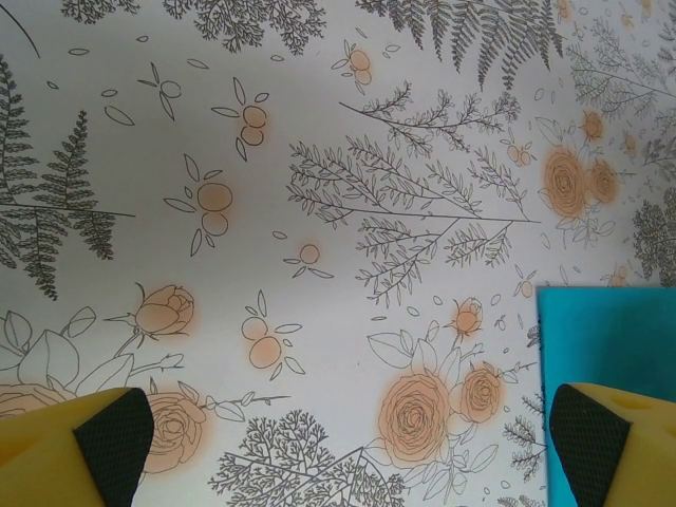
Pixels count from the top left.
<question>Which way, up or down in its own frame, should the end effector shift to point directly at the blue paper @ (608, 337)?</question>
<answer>Down.</answer>
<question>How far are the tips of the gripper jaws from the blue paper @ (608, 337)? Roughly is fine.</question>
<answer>About 23 centimeters.</answer>
